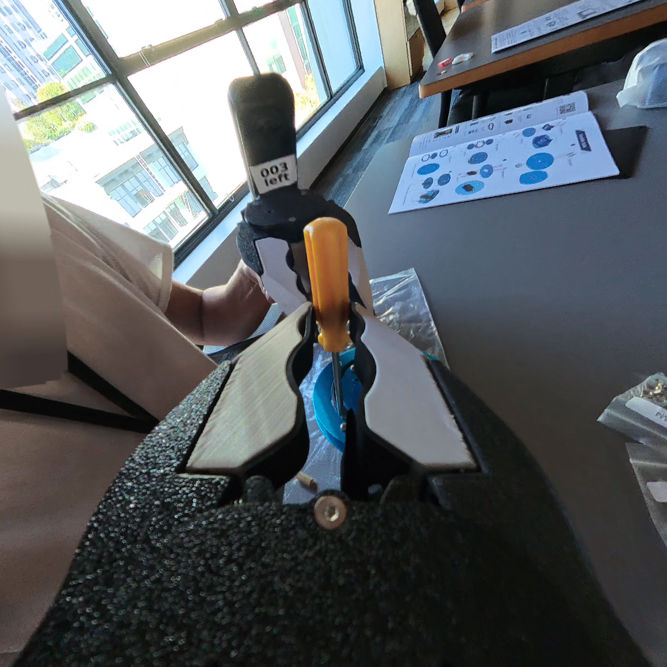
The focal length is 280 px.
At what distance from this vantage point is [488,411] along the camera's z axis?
0.250 ft

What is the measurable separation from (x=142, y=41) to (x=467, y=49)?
1.794m

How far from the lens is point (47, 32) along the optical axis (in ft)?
4.198

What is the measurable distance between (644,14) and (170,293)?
1181 mm

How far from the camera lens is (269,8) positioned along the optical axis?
2337 mm

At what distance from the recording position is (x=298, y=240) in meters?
0.243

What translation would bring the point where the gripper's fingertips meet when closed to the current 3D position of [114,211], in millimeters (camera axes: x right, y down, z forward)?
(-1244, -677, 1435)

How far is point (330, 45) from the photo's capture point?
3211mm

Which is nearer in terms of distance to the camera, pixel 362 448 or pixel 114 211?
pixel 362 448

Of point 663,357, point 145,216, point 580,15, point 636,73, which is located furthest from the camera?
point 145,216

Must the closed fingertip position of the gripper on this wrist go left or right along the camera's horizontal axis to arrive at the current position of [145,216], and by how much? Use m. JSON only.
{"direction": "left", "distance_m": 1.159}

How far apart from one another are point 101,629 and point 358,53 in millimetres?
5160

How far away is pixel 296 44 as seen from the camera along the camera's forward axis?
2.726 meters

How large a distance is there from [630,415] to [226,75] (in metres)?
2.934

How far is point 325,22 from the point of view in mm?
3093

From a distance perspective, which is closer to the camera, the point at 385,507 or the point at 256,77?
the point at 385,507

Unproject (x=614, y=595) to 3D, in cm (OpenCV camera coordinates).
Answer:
(14.7, 13.8, 14.7)

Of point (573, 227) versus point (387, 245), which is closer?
point (573, 227)

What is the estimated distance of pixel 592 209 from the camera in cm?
32.0

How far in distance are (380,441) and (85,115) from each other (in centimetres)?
219.5

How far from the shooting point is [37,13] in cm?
124.8

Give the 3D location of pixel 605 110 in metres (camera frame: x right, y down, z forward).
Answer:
(0.423, -0.347, 0.436)

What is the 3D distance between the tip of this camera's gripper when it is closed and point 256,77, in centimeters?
16.2

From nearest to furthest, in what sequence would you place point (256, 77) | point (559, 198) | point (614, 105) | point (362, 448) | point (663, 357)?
point (362, 448), point (256, 77), point (663, 357), point (559, 198), point (614, 105)

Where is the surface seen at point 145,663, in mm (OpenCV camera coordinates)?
(-25, 43, 36)

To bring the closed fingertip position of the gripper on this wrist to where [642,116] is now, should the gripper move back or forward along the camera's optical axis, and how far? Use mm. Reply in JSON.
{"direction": "forward", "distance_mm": 243}

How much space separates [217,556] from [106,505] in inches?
1.13
